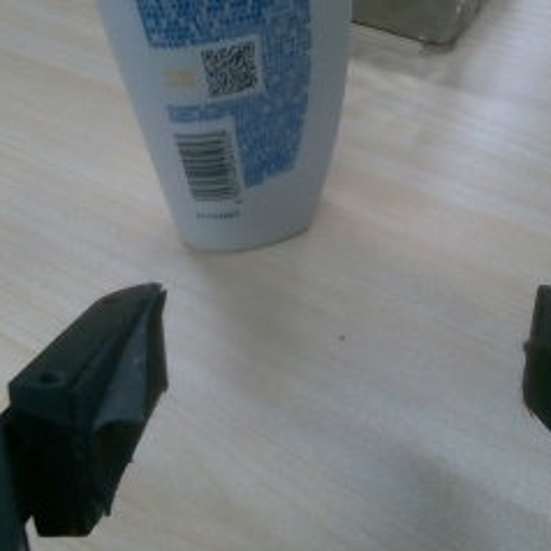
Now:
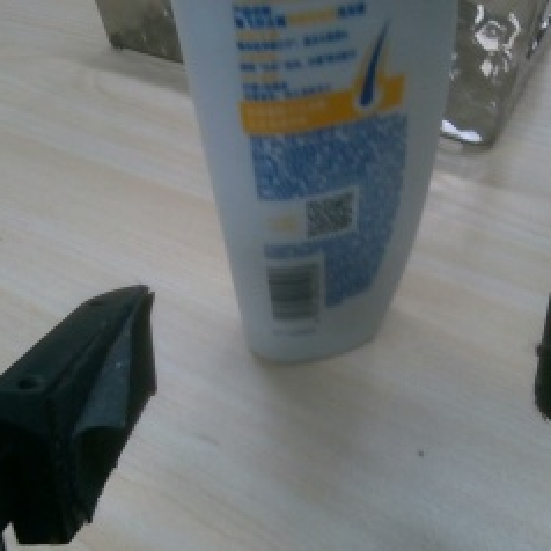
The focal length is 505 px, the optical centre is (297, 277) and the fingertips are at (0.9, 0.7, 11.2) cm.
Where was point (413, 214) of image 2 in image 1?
[332, 81]
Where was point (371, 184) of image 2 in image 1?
[272, 34]
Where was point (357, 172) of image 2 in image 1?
[253, 17]
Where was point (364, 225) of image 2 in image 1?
[273, 88]
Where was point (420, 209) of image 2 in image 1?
[341, 78]
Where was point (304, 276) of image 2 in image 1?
[215, 146]
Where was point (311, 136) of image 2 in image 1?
out of view
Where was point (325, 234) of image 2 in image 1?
[229, 95]
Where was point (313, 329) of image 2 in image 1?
[237, 213]
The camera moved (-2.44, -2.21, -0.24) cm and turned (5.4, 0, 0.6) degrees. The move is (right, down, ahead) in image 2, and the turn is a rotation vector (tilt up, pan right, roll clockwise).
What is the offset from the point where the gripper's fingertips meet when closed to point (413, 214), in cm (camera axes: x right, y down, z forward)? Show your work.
In image 1: (332, 81)
Lens distortion: small
Corrected for the turn = (332, 81) rotated by (-5.4, 0, -0.6) degrees = (329, 134)
Disparity in x = 329 - 413 = -84 px
Pixels from centre = 329 - 297 = 32 px
Depth = (focal length * move right - pixels from centre * move ahead) / disparity = (505 * (-2.44) - 32 * (-0.24)) / (-84) = (-1232.2 - (-7.68)) / (-84) = -1224.52 / (-84) = 14.6 cm
Right of the camera = (x - centre x) * depth / focal length = (413 - 297) * 14.6 / 505 = 3.4 cm
Down from the camera = (y - centre y) * depth / focal length = (214 - 277) * 14.6 / 505 = -1.8 cm
Offset = (right, down, depth) - fingertips = (3.4, -1.8, 14.6) - (0.9, 0.7, 11.2) = (2.5, -2.5, 3.4) cm
Would closing now pinch that exact spot? no
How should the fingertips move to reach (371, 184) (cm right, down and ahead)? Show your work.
In image 1: (272, 34)
Lens distortion: small
Corrected for the turn = (272, 34) rotated by (-5.4, 0, -0.6) degrees = (271, 90)
Disparity in x = 271 - 371 = -100 px
Pixels from centre = 271 - 297 = -26 px
Depth = (focal length * move right - pixels from centre * move ahead) / disparity = (505 * (-2.44) - (-26) * (-0.24)) / (-100) = (-1232.2 - 6.24) / (-100) = -1238.44 / (-100) = 12.4 cm
Right of the camera = (x - centre x) * depth / focal length = (371 - 297) * 12.4 / 505 = 1.8 cm
Down from the camera = (y - centre y) * depth / focal length = (184 - 277) * 12.4 / 505 = -2.3 cm
Offset = (right, down, depth) - fingertips = (1.8, -2.3, 12.4) - (0.9, 0.7, 11.2) = (0.9, -3.0, 1.2) cm
Would closing now pinch that exact spot? no
